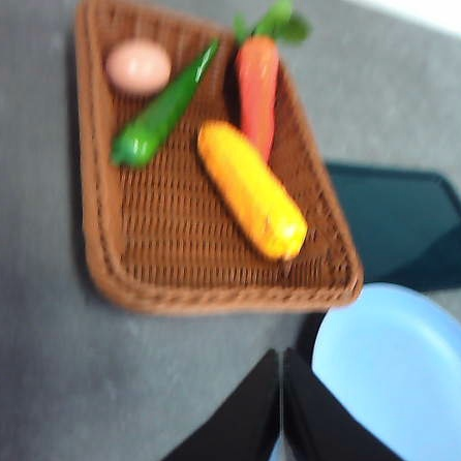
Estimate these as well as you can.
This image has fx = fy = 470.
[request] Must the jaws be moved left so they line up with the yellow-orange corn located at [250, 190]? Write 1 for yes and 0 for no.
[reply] 1
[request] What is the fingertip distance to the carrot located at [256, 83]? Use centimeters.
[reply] 35.8 cm
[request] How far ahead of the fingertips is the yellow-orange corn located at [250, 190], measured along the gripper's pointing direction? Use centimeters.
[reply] 25.8 cm
